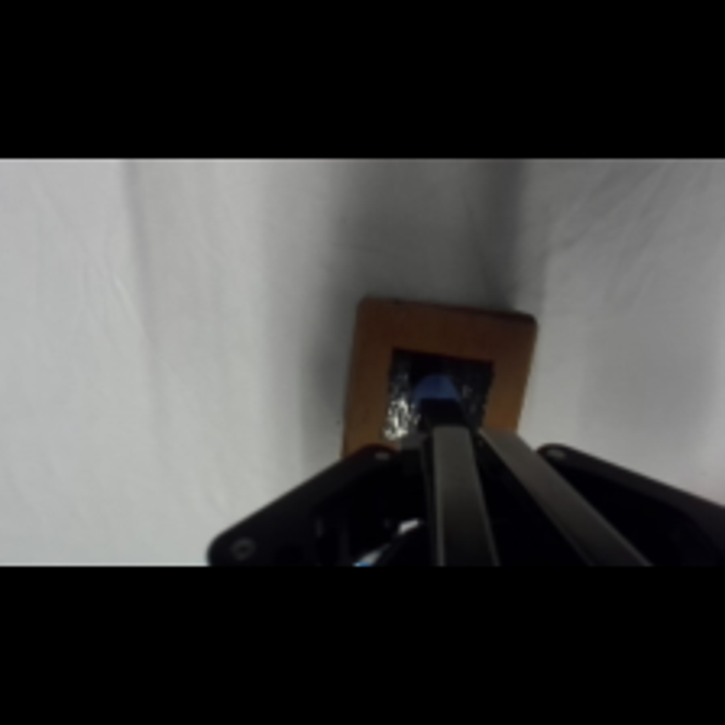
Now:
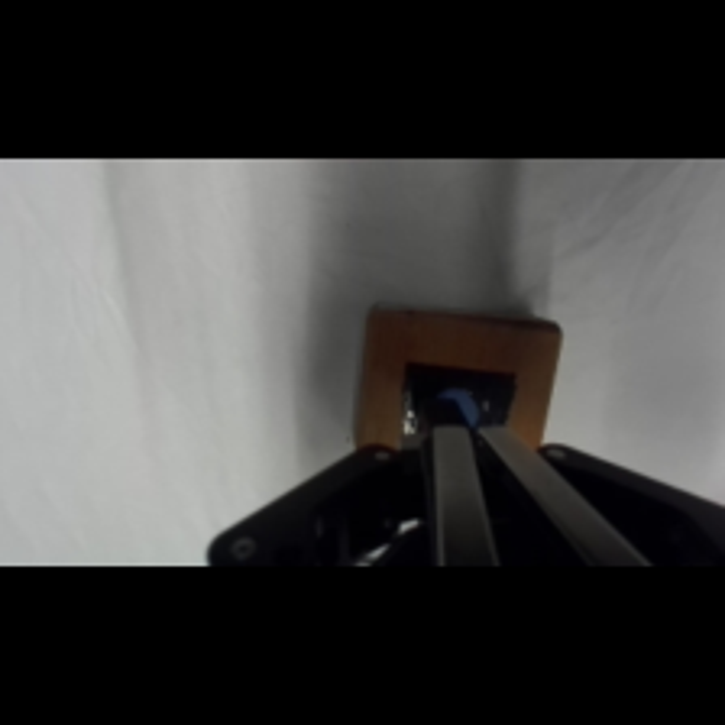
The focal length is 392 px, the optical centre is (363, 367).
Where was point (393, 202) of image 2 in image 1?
[387, 200]
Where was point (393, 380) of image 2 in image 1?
[380, 364]
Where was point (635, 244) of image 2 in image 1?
[614, 245]
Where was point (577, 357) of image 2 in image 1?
[557, 350]
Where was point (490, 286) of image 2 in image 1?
[476, 281]
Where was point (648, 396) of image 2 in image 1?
[624, 389]
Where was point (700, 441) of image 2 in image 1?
[673, 434]
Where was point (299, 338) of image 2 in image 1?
[297, 324]
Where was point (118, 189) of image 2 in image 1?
[135, 182]
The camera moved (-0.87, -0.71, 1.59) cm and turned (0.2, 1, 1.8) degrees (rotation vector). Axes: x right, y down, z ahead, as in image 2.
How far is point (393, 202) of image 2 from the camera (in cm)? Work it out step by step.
Match in image 1: (387, 200)
Lens distortion: small
Without the rotation = (387, 200) rotated by (-0.2, -1, -1.8) degrees = (375, 201)
Disparity in x = 375 − 393 = -18 px
Pixels from centre = 375 − 363 = 12 px
Depth = (focal length × move right − pixels from centre × move ahead) / disparity = (392 × (-0.87) − 12 × 1.59) / (-18) = (-341.04 − 19.08) / (-18) = -360.12 / (-18) = 20.0 cm
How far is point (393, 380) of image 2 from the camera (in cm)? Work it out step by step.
Match in image 1: (380, 364)
Lens distortion: small
Without the rotation = (380, 364) rotated by (-0.2, -1, -1.8) degrees = (373, 365)
Disparity in x = 373 − 393 = -20 px
Pixels from centre = 373 − 363 = 10 px
Depth = (focal length × move right − pixels from centre × move ahead) / disparity = (392 × (-0.87) − 10 × 1.59) / (-20) = (-341.04 − 15.9) / (-20) = -356.94 / (-20) = 17.8 cm
